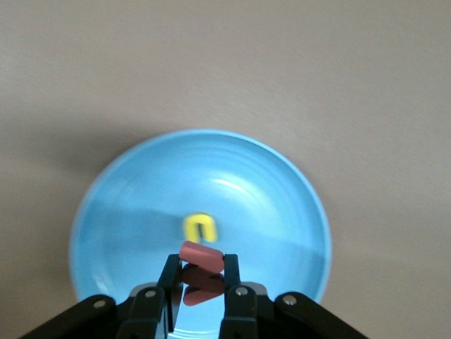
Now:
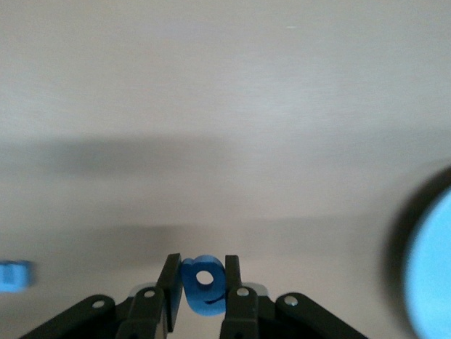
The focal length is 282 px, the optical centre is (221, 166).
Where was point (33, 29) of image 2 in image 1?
out of view
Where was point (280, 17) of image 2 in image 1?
out of view
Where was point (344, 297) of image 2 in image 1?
[32, 246]
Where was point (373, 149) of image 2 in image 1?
[94, 88]
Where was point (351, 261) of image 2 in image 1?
[48, 206]
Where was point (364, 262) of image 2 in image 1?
[62, 212]
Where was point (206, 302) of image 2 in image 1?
moved
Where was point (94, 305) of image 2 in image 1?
on the gripper
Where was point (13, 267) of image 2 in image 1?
out of view
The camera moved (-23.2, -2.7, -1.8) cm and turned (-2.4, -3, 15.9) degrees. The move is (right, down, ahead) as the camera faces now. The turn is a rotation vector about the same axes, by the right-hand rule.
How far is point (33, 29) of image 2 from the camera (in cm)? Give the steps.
In image 1: out of view, so can't triangulate
Estimated depth ≈ 21.1 cm
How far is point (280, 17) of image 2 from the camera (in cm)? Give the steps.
In image 1: out of view, so can't triangulate
Estimated depth ≈ 22.0 cm
